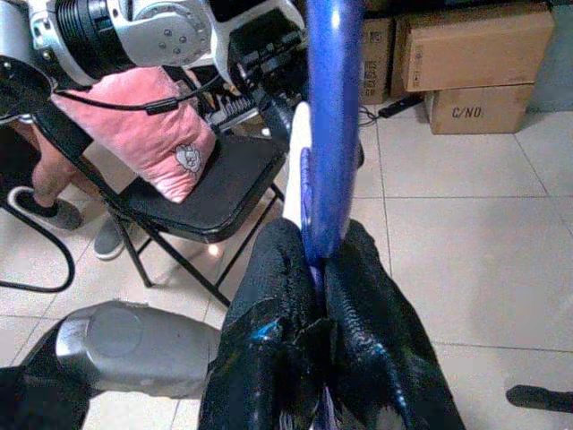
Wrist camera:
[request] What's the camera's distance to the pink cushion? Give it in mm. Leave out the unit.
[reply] 825
